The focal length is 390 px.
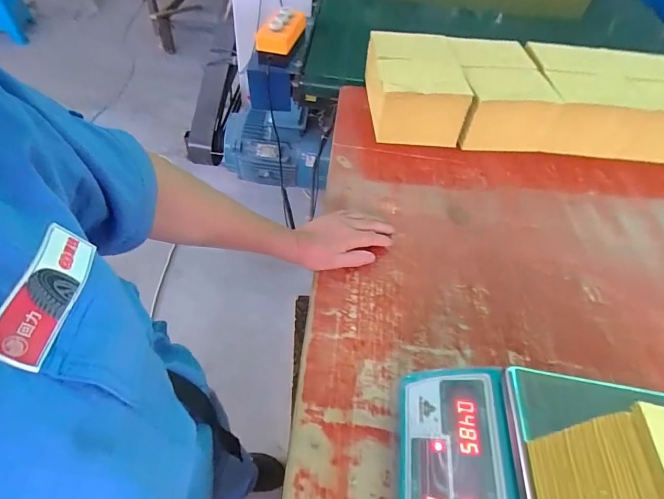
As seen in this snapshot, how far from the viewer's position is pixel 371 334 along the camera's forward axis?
1.666 ft

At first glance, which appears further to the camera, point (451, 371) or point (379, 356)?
point (379, 356)

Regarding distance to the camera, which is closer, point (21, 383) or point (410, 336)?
point (21, 383)

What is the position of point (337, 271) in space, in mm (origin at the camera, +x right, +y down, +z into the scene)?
(7, 32, 562)

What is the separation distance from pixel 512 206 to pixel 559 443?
45.3 centimetres

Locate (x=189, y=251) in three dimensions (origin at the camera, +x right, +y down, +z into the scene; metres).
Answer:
(-0.564, 0.008, 1.502)

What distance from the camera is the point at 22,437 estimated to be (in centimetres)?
16.2

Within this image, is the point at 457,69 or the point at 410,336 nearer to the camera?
the point at 410,336

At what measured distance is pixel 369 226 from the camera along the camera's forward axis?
587 millimetres

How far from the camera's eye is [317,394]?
454 millimetres

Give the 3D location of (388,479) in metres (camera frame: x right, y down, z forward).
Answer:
(0.058, 0.238, 0.412)

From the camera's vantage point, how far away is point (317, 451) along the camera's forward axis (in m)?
0.417

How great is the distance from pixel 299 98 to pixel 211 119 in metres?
0.743

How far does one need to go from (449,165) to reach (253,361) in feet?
3.032

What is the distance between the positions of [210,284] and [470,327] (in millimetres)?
1130

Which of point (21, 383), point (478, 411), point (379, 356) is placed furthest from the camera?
point (379, 356)

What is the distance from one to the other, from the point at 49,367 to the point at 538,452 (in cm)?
35.3

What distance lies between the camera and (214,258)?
151.2 centimetres

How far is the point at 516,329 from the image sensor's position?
537mm

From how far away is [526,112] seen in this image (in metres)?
0.726

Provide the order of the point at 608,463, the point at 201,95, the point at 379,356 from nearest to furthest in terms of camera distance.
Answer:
the point at 608,463 → the point at 379,356 → the point at 201,95

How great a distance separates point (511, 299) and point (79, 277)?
536 mm

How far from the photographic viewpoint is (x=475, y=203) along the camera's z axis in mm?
681
